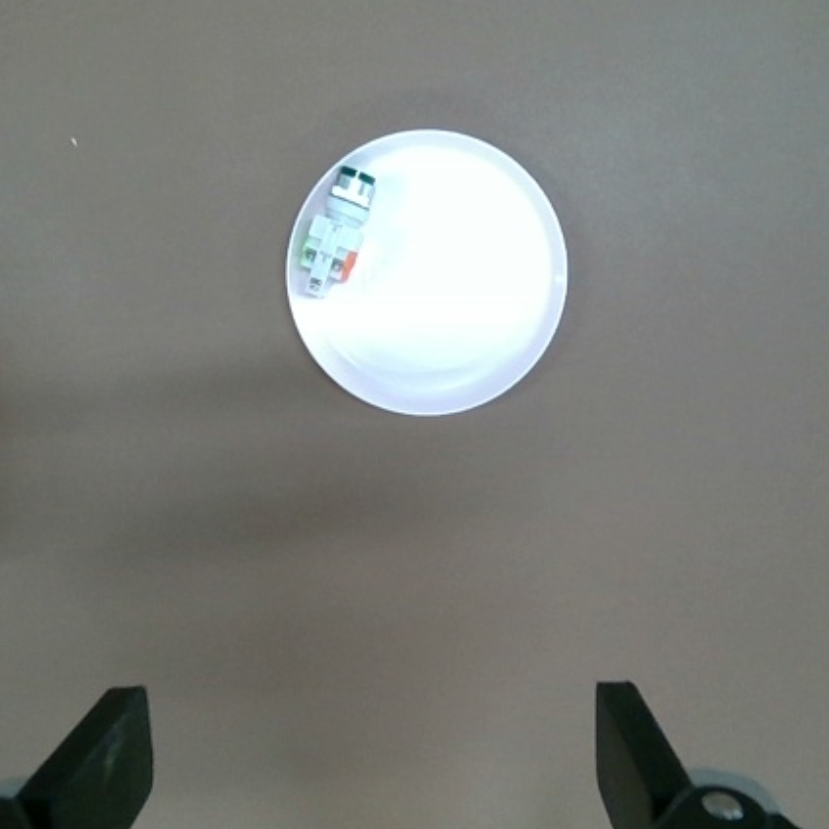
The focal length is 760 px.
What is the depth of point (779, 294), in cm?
51.0
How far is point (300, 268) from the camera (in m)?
0.496
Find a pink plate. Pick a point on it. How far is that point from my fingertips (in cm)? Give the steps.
Where the fingertips would meet: at (372, 699), depth ≈ 16.4 cm
Pink plate: at (458, 325), depth ≈ 51.6 cm
Forward = object depth - fingertip depth = 51.6 - 16.4 = 35.2 cm
Right of the fingertips ≈ 3.5 cm
Down from the fingertips ≈ -12.6 cm
Straight-line distance = √(forward² + right² + down²) = √(35.2² + 3.5² + (-12.6)²) = 37.6 cm
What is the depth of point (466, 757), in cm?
58.9
